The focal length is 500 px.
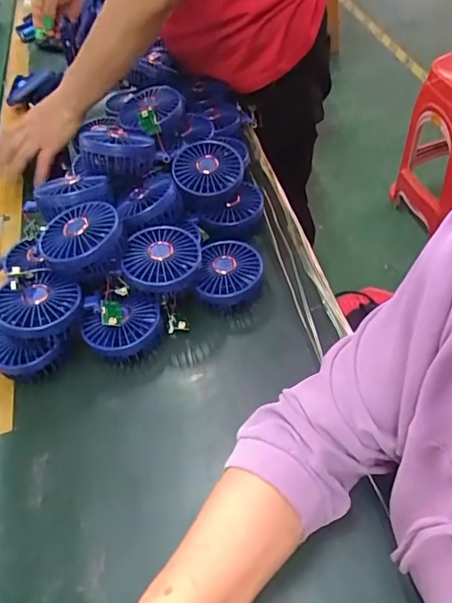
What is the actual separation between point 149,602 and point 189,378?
267 millimetres

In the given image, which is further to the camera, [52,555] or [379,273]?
[379,273]

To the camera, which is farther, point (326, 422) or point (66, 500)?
point (66, 500)

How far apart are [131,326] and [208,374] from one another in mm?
100

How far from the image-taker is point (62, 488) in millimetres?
474

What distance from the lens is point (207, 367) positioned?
55.6cm

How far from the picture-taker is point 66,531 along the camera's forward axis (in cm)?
44.9

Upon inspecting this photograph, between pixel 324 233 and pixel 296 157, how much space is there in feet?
2.364

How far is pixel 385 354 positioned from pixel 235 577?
0.174 meters

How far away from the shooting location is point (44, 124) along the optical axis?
71.6 centimetres

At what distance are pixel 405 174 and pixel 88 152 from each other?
1.210 metres

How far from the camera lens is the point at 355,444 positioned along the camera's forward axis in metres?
0.359

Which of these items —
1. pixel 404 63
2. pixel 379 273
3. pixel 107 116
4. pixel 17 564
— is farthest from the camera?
pixel 404 63

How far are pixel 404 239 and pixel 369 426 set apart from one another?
1.374 m

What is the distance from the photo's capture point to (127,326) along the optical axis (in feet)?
1.794

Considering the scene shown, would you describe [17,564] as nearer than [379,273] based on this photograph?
Yes

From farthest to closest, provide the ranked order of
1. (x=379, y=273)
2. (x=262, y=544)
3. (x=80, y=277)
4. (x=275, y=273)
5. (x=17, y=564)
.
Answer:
1. (x=379, y=273)
2. (x=275, y=273)
3. (x=80, y=277)
4. (x=17, y=564)
5. (x=262, y=544)

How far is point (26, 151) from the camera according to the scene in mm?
758

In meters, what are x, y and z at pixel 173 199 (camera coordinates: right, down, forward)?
(-0.061, -0.119, 0.592)

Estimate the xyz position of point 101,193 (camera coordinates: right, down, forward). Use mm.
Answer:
(-139, -121, 568)

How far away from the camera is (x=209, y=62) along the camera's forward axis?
82.3 cm

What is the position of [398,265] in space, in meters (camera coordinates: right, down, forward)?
(0.547, -0.113, 1.570)

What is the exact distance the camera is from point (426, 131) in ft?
5.128
